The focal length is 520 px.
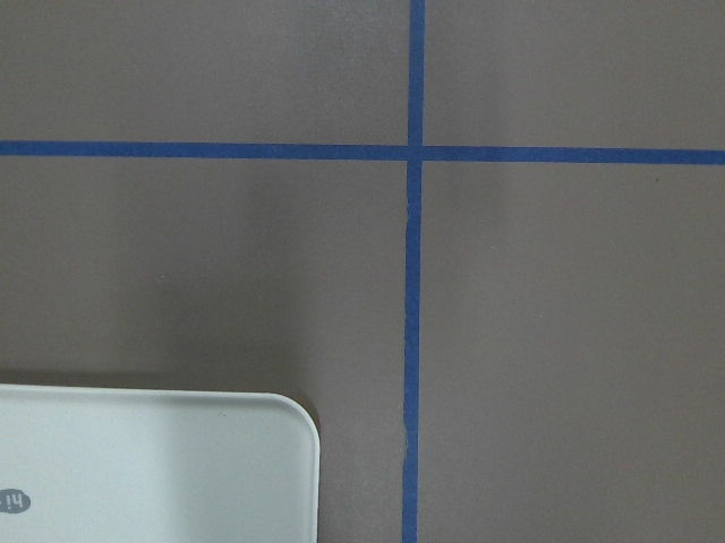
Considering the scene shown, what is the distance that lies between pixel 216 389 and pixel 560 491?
9.37 inches

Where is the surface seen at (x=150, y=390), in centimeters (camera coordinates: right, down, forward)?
(-13.8, 7.9, 33.9)

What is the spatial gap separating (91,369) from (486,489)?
0.898 feet

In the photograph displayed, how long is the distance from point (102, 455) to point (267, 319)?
0.139 metres

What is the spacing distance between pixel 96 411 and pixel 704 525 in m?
0.411

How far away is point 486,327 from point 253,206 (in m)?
0.174

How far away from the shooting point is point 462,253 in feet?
1.138

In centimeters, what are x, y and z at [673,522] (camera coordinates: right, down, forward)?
(20.8, 17.0, 34.8)

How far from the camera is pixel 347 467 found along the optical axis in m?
0.346

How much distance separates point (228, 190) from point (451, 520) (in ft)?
0.869

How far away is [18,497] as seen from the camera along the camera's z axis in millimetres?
341

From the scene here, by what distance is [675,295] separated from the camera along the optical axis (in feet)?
1.141

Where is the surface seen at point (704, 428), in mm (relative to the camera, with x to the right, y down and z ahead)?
(228, 106, 348)

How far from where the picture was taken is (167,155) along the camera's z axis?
0.345 m

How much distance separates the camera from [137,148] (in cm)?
34.4

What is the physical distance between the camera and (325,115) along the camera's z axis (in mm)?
346

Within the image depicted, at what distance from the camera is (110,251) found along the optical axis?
345mm

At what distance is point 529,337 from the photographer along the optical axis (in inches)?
13.68
